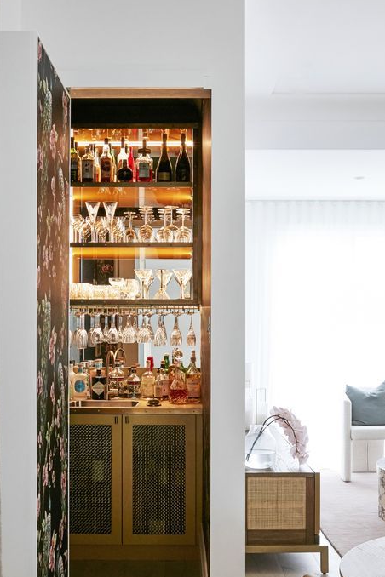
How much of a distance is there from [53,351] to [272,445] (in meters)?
2.63

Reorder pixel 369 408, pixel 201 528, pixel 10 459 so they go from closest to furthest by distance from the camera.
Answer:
1. pixel 10 459
2. pixel 201 528
3. pixel 369 408

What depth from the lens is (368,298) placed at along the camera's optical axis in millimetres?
8270

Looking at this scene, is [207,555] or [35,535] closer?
[35,535]

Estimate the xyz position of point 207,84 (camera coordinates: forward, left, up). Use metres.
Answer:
(3.16, -0.06, 0.88)

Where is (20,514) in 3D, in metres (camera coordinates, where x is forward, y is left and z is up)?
(2.36, 0.56, -0.74)

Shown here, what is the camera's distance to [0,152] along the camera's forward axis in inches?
93.6

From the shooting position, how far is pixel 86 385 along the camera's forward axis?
4266 millimetres

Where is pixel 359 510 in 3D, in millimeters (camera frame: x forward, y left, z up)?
(5505, -1253, -1664)

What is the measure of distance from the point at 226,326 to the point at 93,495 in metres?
1.53

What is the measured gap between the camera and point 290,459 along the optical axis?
447 centimetres

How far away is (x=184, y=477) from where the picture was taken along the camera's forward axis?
159 inches

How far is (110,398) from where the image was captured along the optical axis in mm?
4330

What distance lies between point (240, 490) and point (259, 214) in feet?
17.8

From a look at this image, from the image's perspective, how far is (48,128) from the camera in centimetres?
264

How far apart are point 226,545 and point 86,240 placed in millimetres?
1933

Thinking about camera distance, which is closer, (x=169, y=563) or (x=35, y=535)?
(x=35, y=535)

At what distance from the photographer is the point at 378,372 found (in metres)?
8.26

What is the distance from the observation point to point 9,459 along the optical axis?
7.77ft

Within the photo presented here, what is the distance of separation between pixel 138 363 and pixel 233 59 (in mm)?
2016

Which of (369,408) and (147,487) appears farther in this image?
(369,408)

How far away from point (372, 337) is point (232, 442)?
5493 millimetres

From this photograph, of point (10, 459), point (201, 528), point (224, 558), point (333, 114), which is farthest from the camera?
point (333, 114)
